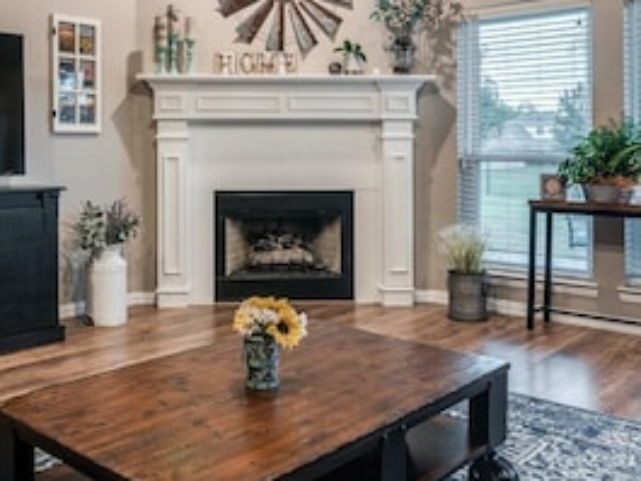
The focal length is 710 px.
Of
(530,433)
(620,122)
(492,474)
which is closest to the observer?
(492,474)

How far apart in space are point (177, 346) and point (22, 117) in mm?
1666

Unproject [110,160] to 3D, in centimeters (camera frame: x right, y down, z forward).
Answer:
(-149, -56, 482)

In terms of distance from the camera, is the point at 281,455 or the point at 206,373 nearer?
the point at 281,455

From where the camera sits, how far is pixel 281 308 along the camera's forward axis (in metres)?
2.15

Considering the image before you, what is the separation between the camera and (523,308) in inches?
203

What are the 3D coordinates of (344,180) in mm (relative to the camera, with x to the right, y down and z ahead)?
(153, -457, 5217)

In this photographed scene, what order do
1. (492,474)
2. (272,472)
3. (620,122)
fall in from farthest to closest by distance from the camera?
(620,122), (492,474), (272,472)

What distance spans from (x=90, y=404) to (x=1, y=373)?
71.8 inches

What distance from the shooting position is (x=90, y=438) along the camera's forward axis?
5.87 feet

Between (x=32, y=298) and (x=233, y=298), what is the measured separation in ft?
5.11

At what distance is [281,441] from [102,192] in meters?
3.39

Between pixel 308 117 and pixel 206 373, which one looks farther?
pixel 308 117

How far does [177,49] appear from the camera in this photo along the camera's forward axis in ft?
15.9

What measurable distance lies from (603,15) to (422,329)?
2.31 metres

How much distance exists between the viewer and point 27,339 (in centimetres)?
394

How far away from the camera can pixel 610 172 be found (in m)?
4.48

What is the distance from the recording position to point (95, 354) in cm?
391

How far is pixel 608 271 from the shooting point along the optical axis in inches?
192

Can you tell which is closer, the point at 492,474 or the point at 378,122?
the point at 492,474

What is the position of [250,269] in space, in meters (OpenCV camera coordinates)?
(-0.54, 0.20, 5.28)

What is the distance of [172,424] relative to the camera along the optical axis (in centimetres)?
190

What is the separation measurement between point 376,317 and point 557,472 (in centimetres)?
221
